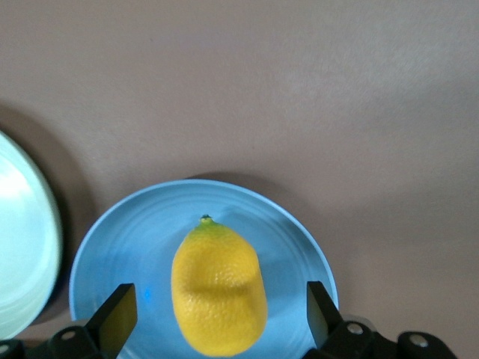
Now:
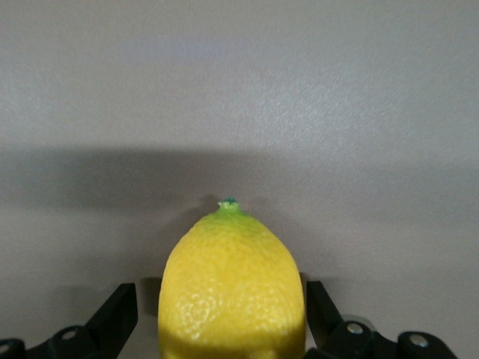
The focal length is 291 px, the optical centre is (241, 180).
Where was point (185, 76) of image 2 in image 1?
out of view
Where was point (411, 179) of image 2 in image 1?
out of view
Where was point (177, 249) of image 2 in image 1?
moved
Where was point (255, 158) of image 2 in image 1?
out of view
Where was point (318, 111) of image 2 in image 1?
out of view
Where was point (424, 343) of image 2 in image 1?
on the gripper
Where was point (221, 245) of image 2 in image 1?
moved
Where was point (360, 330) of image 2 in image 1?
on the gripper
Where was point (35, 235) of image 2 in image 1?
out of view
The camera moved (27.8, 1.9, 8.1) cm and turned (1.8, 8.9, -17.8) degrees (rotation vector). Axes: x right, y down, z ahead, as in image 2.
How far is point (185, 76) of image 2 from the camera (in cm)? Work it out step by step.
In image 1: out of view, so can't triangulate
Estimated depth ≈ 13.5 cm
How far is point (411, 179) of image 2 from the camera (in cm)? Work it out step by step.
In image 1: out of view, so can't triangulate
Estimated depth ≈ 14.4 cm
